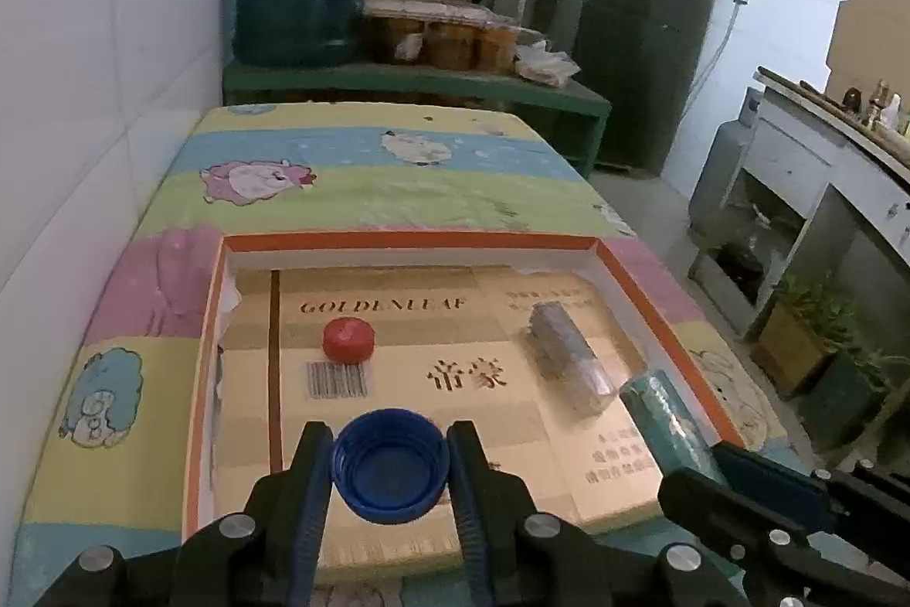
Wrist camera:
Input: A robot reported the grey wrapped block at x=569, y=359 as the less distant object compared with the blue bottle cap at x=392, y=464. Was that report accurate?
Output: No.
Input: If I tell you to grab whichever is farther right in the image, which do you take, the blue bottle cap at x=392, y=464 or the grey wrapped block at x=569, y=359?
Output: The grey wrapped block.
Input: After img = np.flipud(img), which side of the grey wrapped block at x=569, y=359 is the blue bottle cap at x=392, y=464 on, right or left?
Output: Left.
Input: If a level laser beam moves downward across the image from its top, which of the grey wrapped block at x=569, y=359 or the blue bottle cap at x=392, y=464 does it cross first?
Output: The grey wrapped block.
